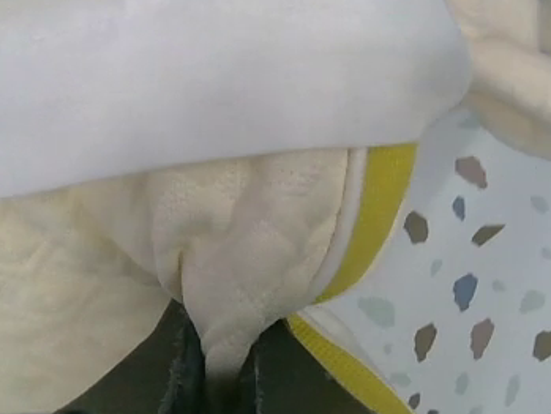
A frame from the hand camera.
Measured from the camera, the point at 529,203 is 31.2 cm away.
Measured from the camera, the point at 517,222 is 31.2 cm away.
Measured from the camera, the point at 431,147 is 29.8 cm away.
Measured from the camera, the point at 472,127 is 30.1 cm away.
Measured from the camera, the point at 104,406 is 7.7 cm away.
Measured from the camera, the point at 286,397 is 8.0 cm away.
